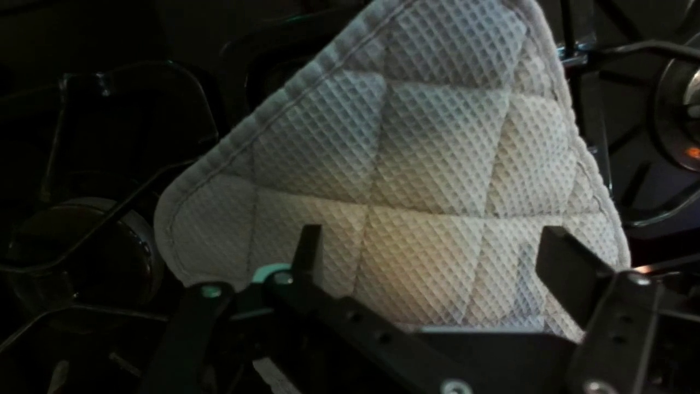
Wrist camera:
Operator: the spot at column 322, row 358 further than 18 centimetres from cam
Robot: No
Operator: Measure the spot at column 79, row 228 to the spot at column 38, row 52, straight line.
Robot: Roughly 11.7 centimetres
Operator: What's the camera's distance to the spot at column 573, row 25?
Robot: Roughly 23.8 centimetres
Operator: How far away from the viewer does the spot at column 330, row 179 sit?
Robot: Roughly 16.2 centimetres
